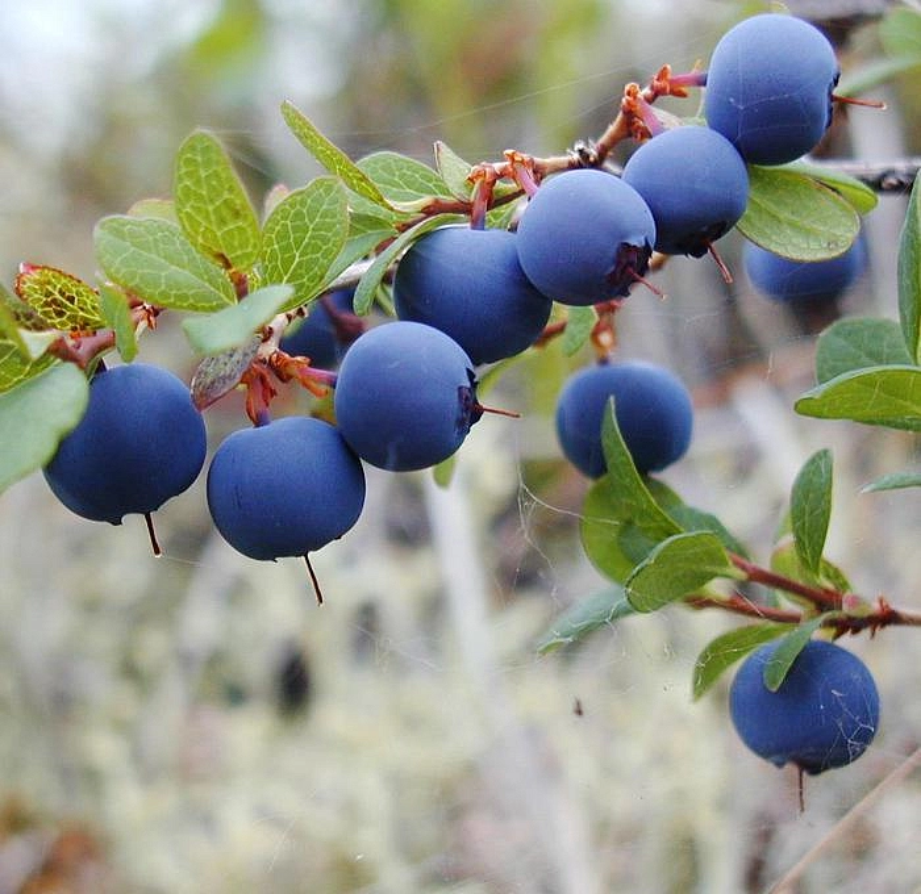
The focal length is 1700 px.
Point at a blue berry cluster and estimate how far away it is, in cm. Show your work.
Position in the image: (467, 324)
Opposite edges: (86, 514), (829, 113)
Apparent size = √((829 − 86)² + (514 − 113)²) = 844 px
Actual size ≈ 4.6 cm
Depth = focal length × actual size / apparent size = 1700 × 4.6 / 844 = 9.3 cm
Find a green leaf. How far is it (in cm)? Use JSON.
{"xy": [159, 264], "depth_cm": 8.9}
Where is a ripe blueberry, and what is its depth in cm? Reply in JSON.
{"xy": [129, 445], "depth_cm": 8.8}
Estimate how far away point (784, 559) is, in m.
0.12
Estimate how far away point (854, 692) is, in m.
0.11
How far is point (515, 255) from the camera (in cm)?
9.4
